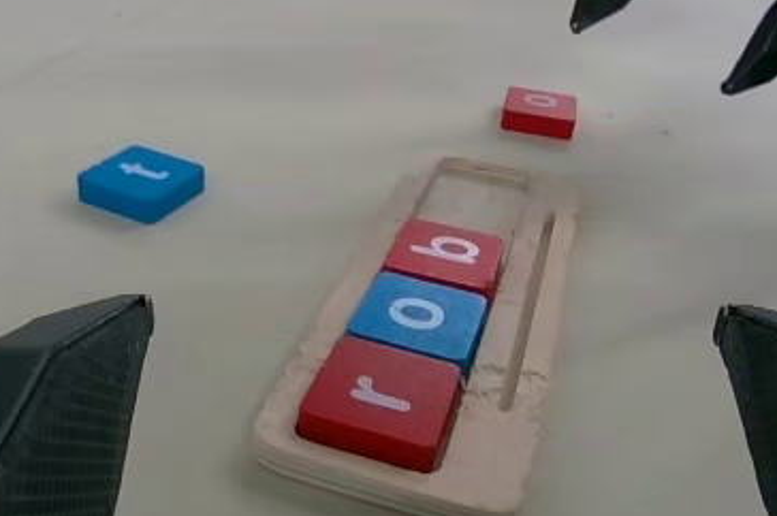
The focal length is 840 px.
Someone behind the camera has a finger on the red block at pixel 381,401. Should I tell them to slide it left or right to reach the blue block at pixel 144,186?
=> left
When the blue block at pixel 144,186 and the red block at pixel 381,401 are slid together sideways, which edge of the red block at pixel 381,401 makes contact, left or right?
=> left
